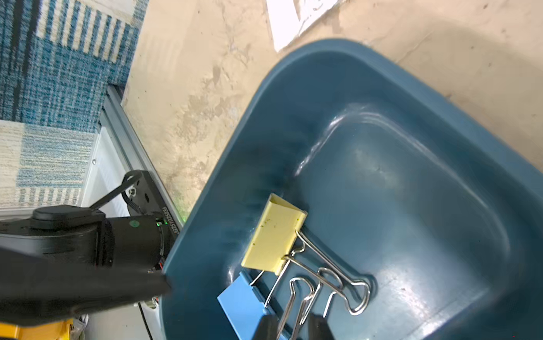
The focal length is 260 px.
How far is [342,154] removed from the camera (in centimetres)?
18.3

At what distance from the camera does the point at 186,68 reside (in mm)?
337

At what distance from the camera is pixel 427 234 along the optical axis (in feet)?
0.467

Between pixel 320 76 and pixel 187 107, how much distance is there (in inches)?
8.80

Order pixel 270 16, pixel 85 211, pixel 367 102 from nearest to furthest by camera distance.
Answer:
pixel 367 102 < pixel 270 16 < pixel 85 211

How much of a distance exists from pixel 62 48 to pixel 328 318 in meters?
0.539

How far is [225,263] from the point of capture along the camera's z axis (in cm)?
24.0

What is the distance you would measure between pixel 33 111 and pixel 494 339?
64.4 centimetres

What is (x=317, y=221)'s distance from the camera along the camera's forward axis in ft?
0.635

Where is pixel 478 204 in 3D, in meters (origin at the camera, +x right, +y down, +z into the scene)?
(0.108, 0.017, 0.127)

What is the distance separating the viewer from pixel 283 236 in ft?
0.634

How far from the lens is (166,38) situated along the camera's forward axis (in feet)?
1.232

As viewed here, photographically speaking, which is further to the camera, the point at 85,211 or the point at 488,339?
the point at 85,211

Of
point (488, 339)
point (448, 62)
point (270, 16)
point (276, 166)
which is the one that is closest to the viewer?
point (488, 339)

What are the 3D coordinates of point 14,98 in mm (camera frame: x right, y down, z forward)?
(-408, -105, 455)

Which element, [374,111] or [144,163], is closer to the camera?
[374,111]

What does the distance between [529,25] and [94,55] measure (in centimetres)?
57.0

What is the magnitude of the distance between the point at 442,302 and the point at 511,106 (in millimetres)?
102

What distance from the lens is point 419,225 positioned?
0.146 metres

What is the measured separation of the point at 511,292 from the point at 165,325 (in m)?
0.233

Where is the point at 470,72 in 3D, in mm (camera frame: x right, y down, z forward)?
(108, -49, 135)

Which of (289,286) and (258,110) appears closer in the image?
(258,110)

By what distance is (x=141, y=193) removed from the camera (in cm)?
38.4
